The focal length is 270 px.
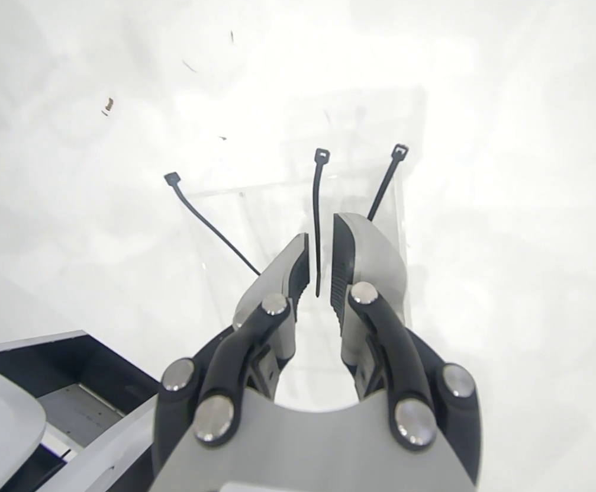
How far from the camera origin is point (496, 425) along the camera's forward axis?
0.155 meters

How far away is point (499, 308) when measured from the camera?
13.0 centimetres

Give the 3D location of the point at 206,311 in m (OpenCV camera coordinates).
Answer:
(-0.065, 0.047, 0.200)

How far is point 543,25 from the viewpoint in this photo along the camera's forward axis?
0.087m

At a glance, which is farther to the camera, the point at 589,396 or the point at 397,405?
the point at 589,396

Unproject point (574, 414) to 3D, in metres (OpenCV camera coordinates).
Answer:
(0.150, 0.090, 0.137)

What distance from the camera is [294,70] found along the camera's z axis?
0.121 metres

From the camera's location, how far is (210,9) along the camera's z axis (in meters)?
0.123

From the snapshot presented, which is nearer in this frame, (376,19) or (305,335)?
(376,19)

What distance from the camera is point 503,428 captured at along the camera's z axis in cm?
15.4

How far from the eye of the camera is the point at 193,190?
0.164m

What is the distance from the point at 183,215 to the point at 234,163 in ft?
0.172

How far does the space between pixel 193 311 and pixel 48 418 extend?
0.490m

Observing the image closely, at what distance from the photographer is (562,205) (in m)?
0.105

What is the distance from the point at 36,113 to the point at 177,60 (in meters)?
0.116

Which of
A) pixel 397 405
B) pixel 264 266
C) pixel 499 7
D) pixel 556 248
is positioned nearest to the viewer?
pixel 397 405

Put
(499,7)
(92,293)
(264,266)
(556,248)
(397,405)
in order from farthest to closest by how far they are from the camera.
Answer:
(92,293)
(264,266)
(556,248)
(499,7)
(397,405)

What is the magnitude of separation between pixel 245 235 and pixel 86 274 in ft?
0.506

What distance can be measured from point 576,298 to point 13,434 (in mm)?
439

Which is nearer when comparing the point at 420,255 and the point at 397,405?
the point at 397,405

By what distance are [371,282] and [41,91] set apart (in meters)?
0.231

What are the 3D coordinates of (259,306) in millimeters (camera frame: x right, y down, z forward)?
(-12, 19, 86)

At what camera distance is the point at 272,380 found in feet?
0.280
